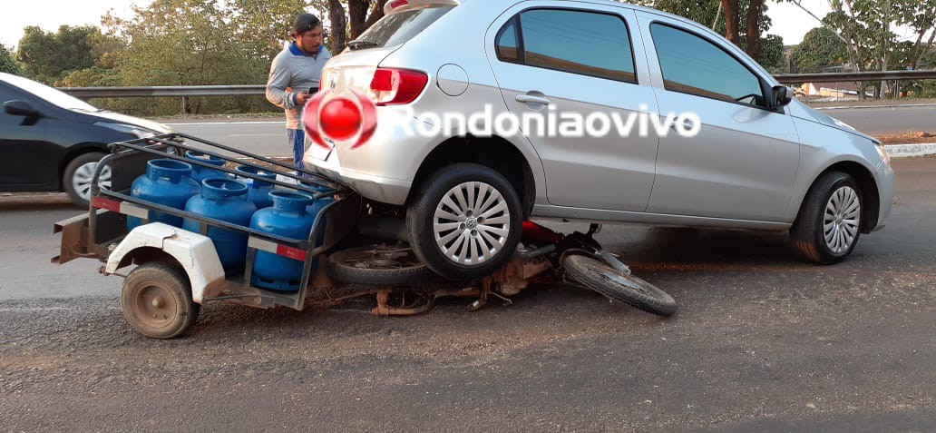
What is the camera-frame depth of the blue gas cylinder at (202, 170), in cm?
466.8
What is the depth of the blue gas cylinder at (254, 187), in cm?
458.2
